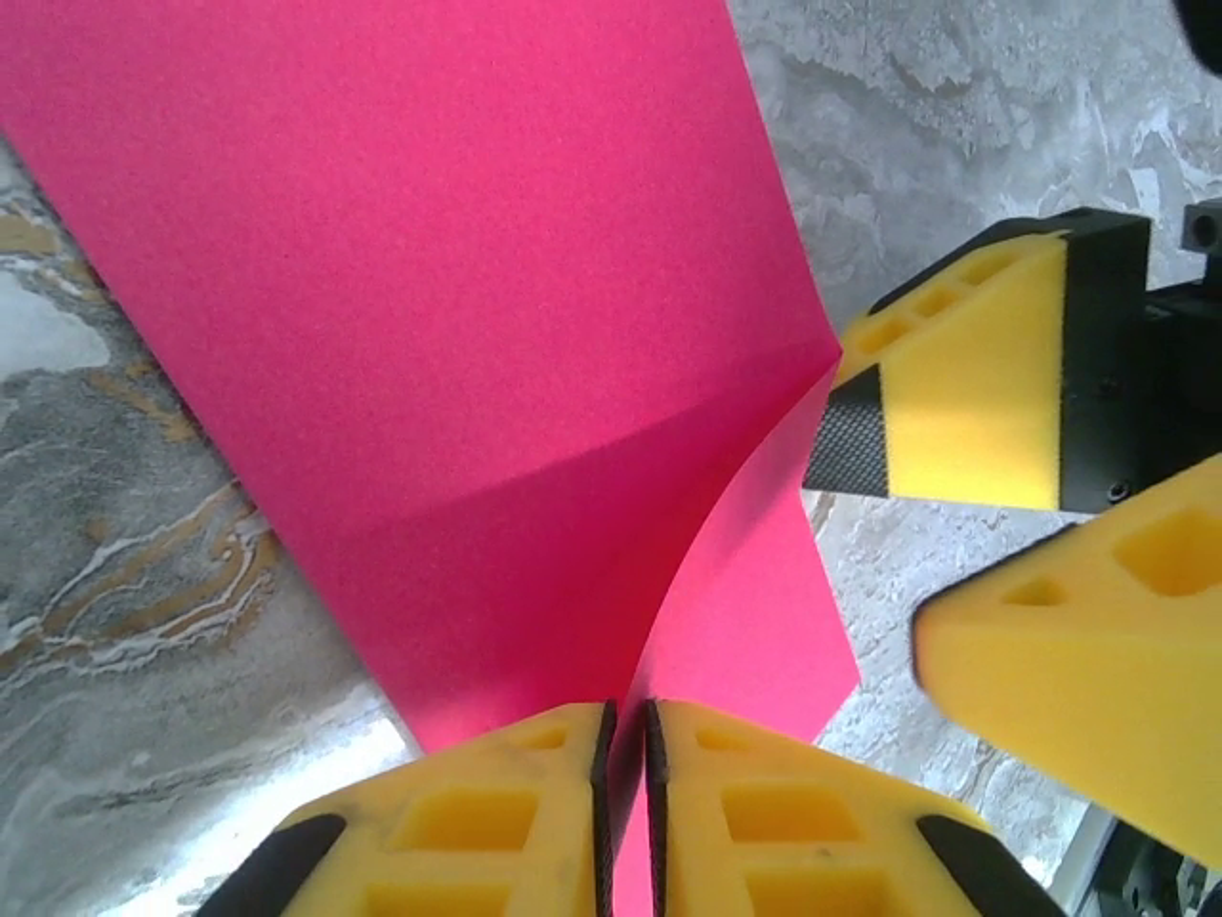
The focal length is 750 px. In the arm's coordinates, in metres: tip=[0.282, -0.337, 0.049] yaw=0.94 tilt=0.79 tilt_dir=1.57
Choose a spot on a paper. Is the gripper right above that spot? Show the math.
Paper: pixel (461, 262)
Going straight down, the gripper lands at: (507, 681)
Error right in the image: about -0.009 m
Error up in the image: about 0.063 m
Image right, in the arm's axes = (cos(yaw), sin(yaw)) = (cos(0.94), sin(0.94)) = (0.590, 0.808)
Image up, in the arm's axes = (-sin(yaw), cos(yaw)) = (-0.808, 0.590)
Move = error right * image right + error up * image up = -0.009 * (0.590, 0.808) + 0.063 * (-0.808, 0.590) = (-0.056, 0.030) m
New position = tip + move = (0.282, -0.337) + (-0.056, 0.030) = (0.226, -0.307) m
Length of the move = sqrt((-0.056)^2 + 0.030^2) = 0.064 m
Lined up (within 0.02 m)? 0.064 >= 0.02, so no
